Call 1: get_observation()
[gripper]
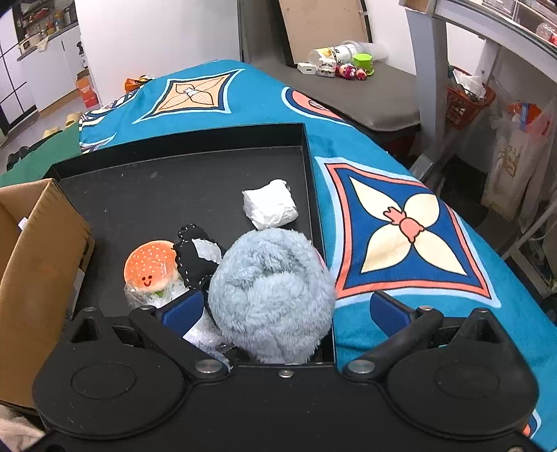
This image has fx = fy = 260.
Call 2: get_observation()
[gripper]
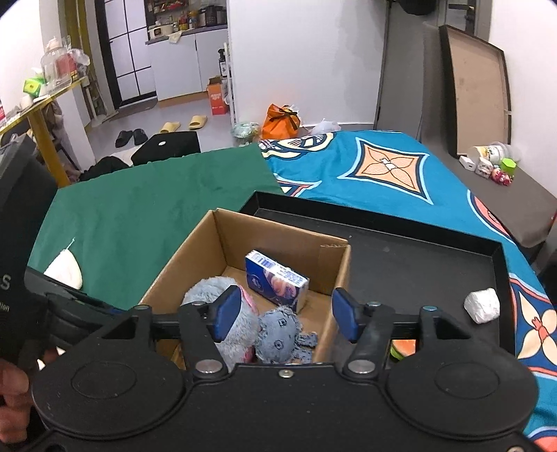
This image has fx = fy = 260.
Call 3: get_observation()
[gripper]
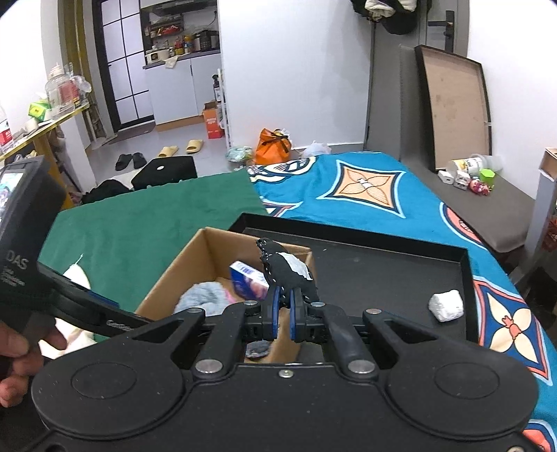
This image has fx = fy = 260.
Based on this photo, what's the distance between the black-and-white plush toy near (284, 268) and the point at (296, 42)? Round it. 156 centimetres
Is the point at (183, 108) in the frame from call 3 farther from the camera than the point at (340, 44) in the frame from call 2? Yep
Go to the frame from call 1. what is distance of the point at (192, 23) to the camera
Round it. 107 centimetres
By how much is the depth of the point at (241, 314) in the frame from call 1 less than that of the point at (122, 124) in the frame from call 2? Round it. 197 centimetres
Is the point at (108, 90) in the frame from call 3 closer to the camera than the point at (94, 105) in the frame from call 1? Nope
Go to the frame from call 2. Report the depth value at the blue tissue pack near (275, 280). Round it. 26 centimetres
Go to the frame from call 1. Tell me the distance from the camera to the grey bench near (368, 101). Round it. 47 centimetres
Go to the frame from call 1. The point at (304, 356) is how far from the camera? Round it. 14 centimetres
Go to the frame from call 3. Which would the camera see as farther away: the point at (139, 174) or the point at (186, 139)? The point at (186, 139)
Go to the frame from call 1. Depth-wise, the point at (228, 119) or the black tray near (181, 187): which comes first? The black tray near (181, 187)
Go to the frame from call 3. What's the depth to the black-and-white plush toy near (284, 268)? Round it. 14 centimetres
